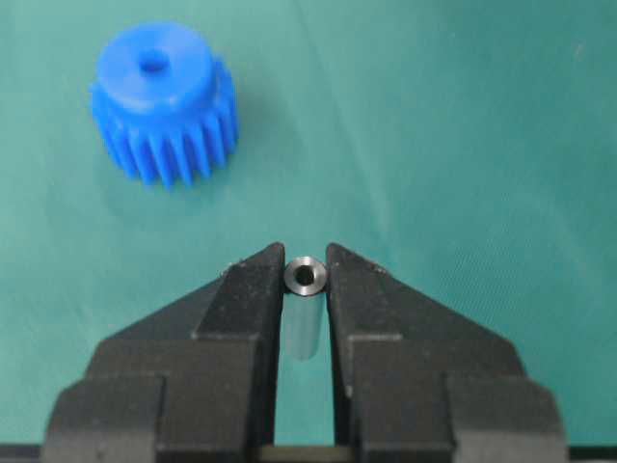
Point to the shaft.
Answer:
x=307, y=276
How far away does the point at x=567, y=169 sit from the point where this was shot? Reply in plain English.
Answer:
The point at x=567, y=169 appears at a camera distance of 29.8cm.
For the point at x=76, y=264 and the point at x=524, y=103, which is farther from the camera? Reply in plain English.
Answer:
Between the point at x=76, y=264 and the point at x=524, y=103, the more distant from the lens is the point at x=524, y=103.
